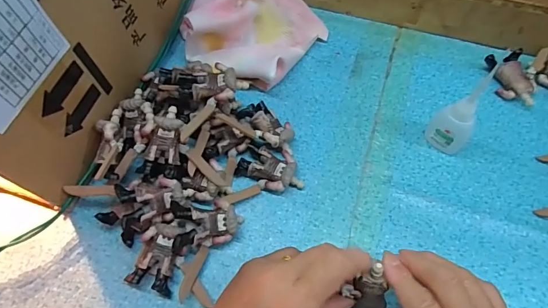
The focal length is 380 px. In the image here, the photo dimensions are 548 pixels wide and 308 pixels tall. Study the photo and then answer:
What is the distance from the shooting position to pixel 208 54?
40.7 centimetres

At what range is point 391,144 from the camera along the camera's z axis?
14.39 inches

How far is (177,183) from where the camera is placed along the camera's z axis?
31.9cm

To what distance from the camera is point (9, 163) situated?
0.269 m

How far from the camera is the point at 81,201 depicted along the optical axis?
0.348 meters

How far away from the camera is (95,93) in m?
0.325

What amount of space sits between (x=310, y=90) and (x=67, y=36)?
22.5cm

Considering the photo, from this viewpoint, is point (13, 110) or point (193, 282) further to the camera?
point (193, 282)

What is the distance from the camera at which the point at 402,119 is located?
379mm

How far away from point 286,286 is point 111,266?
0.165 meters

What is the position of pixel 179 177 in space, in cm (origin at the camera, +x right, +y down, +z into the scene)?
(-8.0, 2.0, 32.5)

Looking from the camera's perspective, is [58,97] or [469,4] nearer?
[58,97]

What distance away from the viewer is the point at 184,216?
302 mm

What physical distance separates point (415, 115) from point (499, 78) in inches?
3.78

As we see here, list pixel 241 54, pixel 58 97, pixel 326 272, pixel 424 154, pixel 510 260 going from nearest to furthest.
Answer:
1. pixel 326 272
2. pixel 58 97
3. pixel 510 260
4. pixel 424 154
5. pixel 241 54

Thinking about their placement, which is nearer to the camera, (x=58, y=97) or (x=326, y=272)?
(x=326, y=272)

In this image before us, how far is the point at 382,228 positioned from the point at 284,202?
0.087m

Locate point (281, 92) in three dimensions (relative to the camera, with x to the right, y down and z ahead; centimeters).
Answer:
(0.8, -6.5, 39.7)

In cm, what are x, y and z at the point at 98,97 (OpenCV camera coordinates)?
(-15.2, -4.9, 33.2)

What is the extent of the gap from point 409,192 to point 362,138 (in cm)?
6.6

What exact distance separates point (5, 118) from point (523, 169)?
1.371 feet

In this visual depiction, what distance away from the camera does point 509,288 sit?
30.7cm

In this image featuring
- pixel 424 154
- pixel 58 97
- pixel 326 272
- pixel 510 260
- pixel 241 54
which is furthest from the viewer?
pixel 241 54
